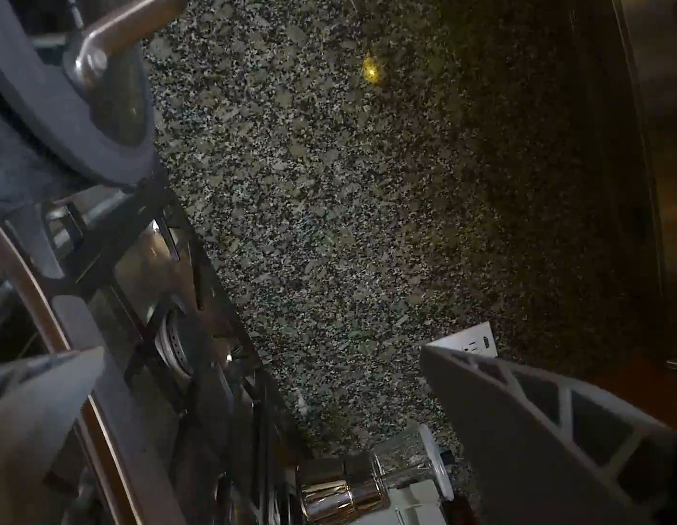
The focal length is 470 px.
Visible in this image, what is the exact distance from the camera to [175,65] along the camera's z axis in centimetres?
53.4

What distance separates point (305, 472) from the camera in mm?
607

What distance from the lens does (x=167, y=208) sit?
19.72 inches

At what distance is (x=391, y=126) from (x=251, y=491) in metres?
0.454

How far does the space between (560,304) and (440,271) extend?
206 mm

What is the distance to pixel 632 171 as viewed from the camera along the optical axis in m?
0.651

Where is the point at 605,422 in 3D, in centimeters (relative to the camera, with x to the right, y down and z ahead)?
(4.0, 2.4, 7.1)

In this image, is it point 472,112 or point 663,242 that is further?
point 663,242

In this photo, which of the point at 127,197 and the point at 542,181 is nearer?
the point at 127,197

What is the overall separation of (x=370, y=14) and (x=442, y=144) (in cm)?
18.9

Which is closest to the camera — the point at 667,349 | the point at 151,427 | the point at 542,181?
the point at 151,427

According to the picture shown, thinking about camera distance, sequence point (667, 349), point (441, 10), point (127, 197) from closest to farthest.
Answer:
point (127, 197) < point (441, 10) < point (667, 349)

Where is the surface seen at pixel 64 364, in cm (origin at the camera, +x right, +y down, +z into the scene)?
(-5.3, 2.1, 8.5)

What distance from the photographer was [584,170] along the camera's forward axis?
65.5 cm

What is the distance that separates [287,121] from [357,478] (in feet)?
1.501

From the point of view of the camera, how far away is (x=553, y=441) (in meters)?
0.071

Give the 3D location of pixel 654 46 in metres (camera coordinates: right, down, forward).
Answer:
(0.385, -0.251, 0.527)

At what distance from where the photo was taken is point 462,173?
0.637m

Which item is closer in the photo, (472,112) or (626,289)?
(472,112)

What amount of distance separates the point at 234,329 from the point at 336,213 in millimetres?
207

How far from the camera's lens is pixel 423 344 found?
0.740 meters

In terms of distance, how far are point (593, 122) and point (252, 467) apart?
0.610m

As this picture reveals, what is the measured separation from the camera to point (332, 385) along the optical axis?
753 millimetres
